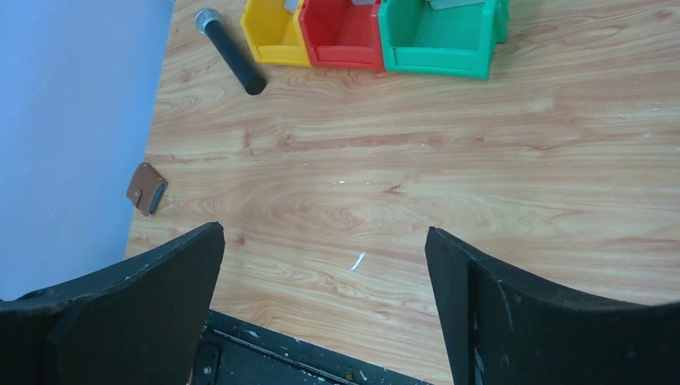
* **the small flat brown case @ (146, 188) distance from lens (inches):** 27.0
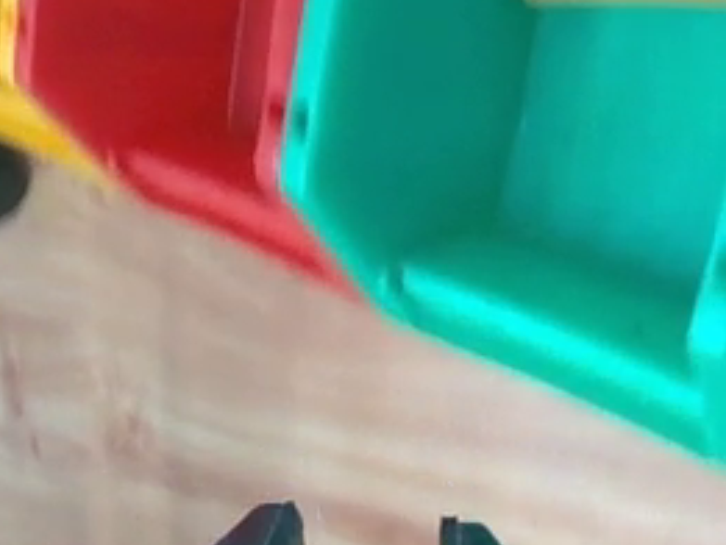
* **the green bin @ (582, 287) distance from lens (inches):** 11.9
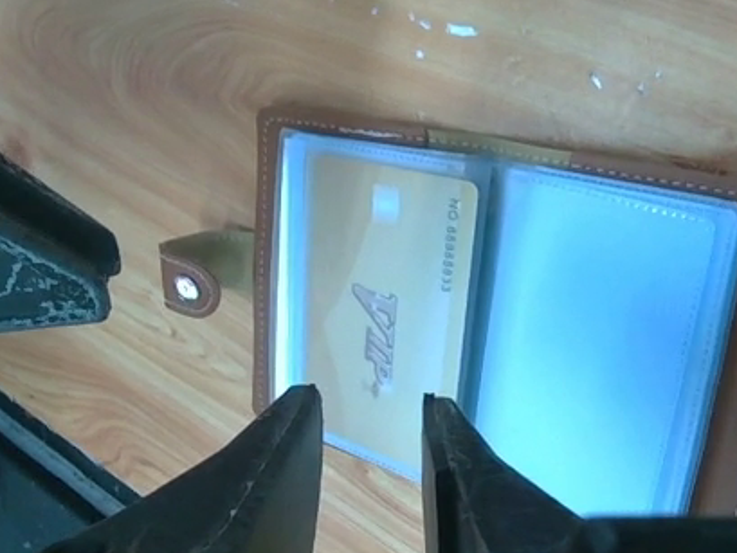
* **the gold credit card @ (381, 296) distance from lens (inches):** 8.6
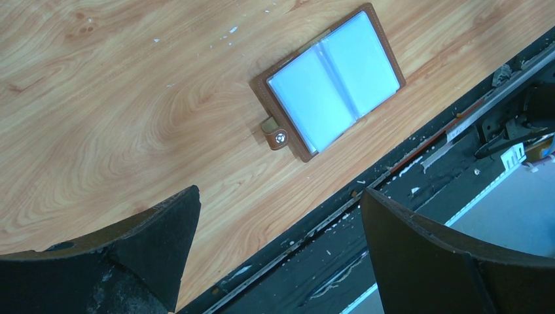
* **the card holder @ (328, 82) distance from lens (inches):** 11.7
